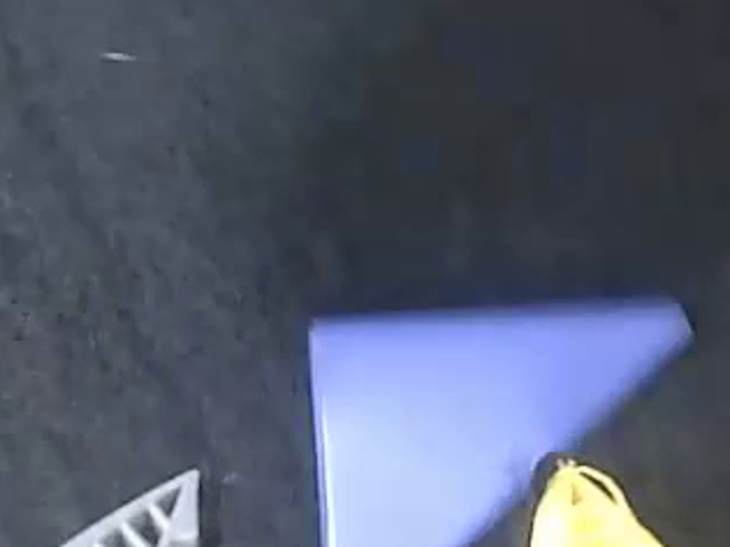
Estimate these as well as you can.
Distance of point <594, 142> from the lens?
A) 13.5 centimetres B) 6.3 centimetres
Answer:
A) 13.5 centimetres
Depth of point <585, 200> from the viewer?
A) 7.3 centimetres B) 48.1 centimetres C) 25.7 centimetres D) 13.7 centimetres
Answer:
D) 13.7 centimetres
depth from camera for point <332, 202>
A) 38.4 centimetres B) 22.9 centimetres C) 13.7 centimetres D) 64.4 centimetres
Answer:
C) 13.7 centimetres
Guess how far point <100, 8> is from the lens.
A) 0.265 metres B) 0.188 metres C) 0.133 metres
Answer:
C) 0.133 metres
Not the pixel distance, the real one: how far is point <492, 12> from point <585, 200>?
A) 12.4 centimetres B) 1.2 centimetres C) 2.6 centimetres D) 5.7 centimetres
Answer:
C) 2.6 centimetres
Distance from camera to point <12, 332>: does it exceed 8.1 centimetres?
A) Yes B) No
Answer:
A) Yes
